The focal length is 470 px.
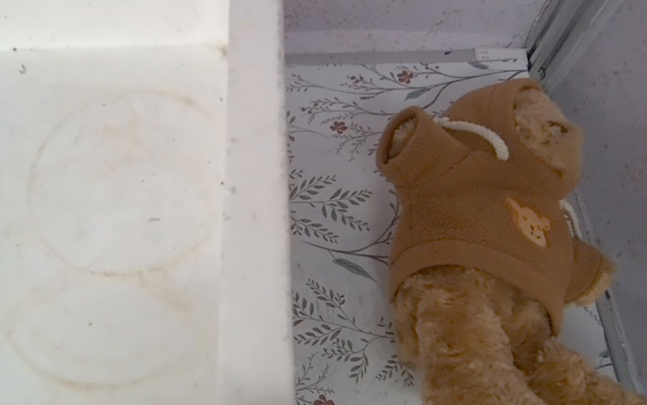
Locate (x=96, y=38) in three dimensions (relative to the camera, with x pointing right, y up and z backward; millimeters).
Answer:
(-78, 52, -159)

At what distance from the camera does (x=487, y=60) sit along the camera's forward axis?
54.8 centimetres

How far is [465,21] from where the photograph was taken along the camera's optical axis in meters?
0.548

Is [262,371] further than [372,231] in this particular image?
No

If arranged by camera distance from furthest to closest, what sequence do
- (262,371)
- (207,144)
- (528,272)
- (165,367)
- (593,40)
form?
(593,40) → (528,272) → (207,144) → (165,367) → (262,371)

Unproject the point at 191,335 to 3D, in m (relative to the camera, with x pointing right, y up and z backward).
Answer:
(-0.034, -0.032, -0.115)

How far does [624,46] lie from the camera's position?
0.483 m

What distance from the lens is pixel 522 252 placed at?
32.8 cm

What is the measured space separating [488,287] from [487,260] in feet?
0.053

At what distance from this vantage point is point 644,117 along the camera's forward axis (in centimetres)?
45.4

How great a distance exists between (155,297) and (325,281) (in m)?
0.284

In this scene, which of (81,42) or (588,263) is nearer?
(81,42)

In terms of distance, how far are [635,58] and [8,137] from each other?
499mm

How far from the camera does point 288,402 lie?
8.4 centimetres

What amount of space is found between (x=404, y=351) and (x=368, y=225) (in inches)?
4.63

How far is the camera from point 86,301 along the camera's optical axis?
11.8cm

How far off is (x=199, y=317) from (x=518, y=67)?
511mm

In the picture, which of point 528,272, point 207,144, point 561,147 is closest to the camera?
point 207,144

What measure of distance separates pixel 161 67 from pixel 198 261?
2.64 inches

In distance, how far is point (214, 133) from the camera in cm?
14.4

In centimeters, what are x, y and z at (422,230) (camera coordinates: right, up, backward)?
(6.5, -2.0, -33.4)

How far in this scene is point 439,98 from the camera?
0.506 m

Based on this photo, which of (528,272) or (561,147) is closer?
(528,272)
